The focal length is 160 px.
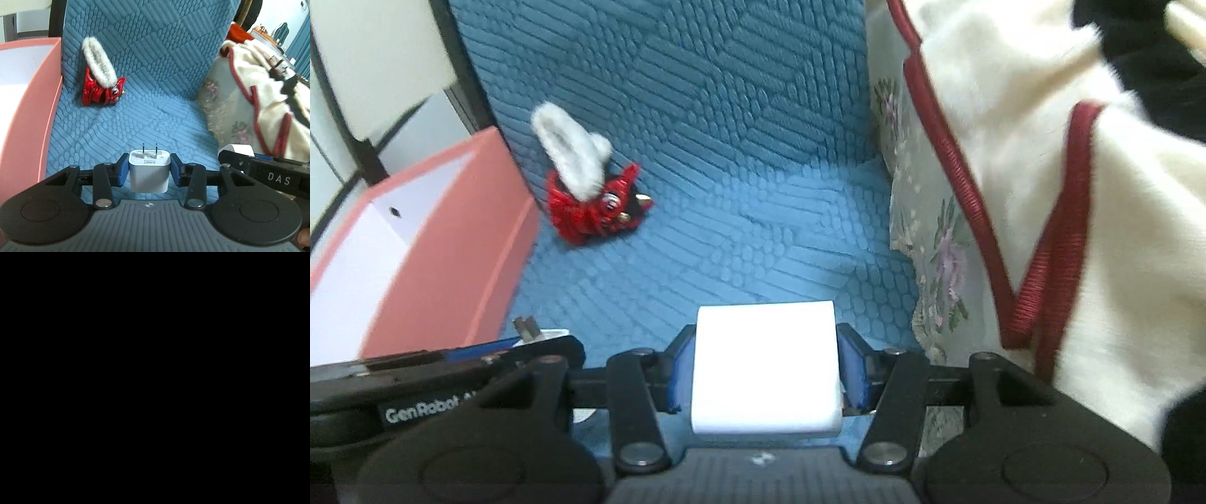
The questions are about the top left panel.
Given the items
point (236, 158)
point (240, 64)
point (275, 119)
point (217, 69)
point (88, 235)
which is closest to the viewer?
point (88, 235)

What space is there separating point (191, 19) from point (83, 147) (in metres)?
0.33

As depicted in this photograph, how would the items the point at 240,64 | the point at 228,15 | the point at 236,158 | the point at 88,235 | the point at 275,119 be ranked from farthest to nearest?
1. the point at 240,64
2. the point at 228,15
3. the point at 275,119
4. the point at 236,158
5. the point at 88,235

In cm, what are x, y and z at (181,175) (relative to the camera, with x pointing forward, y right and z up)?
(10.6, 1.9, -3.5)

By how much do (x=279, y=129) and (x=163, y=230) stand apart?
0.925ft

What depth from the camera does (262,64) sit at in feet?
0.99

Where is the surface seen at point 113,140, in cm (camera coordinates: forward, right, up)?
(26.5, -7.2, -2.4)

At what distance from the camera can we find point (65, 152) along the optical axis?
0.21 metres

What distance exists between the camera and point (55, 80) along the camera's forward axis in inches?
9.28

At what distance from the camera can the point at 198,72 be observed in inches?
14.52

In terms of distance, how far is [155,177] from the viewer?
5.27 inches

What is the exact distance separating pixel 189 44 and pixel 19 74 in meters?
0.40

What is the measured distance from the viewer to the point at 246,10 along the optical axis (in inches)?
39.25

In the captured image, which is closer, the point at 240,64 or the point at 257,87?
the point at 257,87

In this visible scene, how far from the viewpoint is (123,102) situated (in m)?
0.33

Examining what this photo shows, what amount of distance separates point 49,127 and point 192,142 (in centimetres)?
27.7

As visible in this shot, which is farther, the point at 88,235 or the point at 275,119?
the point at 275,119

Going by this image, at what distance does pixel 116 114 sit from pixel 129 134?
0.05 m

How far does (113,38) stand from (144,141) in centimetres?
21.3

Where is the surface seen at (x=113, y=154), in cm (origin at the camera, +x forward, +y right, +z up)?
(24.7, -6.8, -4.7)

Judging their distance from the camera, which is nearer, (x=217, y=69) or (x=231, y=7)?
(x=231, y=7)

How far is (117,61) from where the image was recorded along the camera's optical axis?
0.31 m

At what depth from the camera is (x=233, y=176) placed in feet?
0.28
